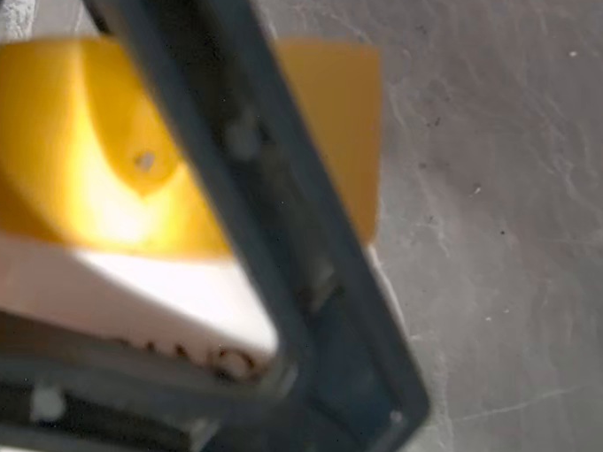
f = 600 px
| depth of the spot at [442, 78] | 23.8 centimetres |
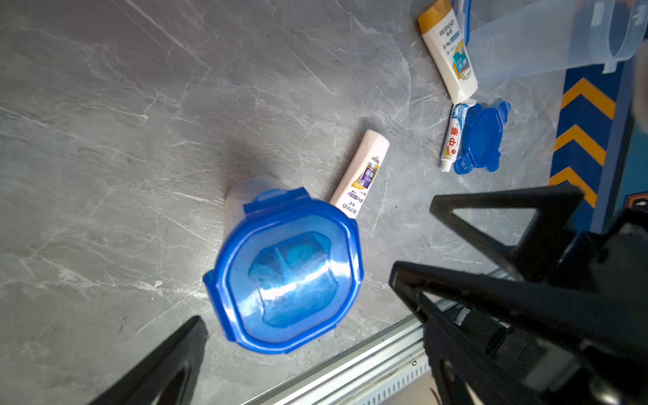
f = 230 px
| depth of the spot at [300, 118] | 25.2 centimetres |
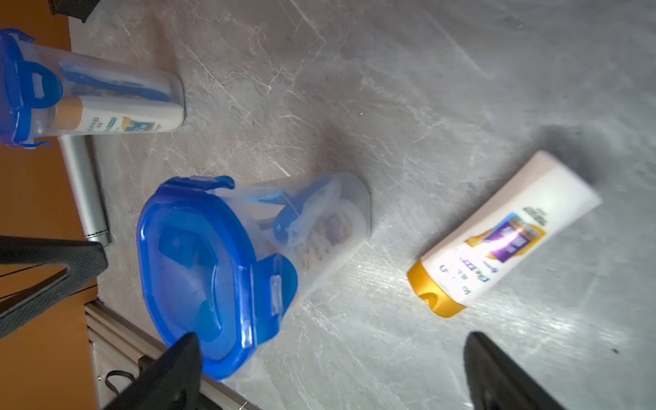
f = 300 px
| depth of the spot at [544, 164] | 16.3 centimetres |
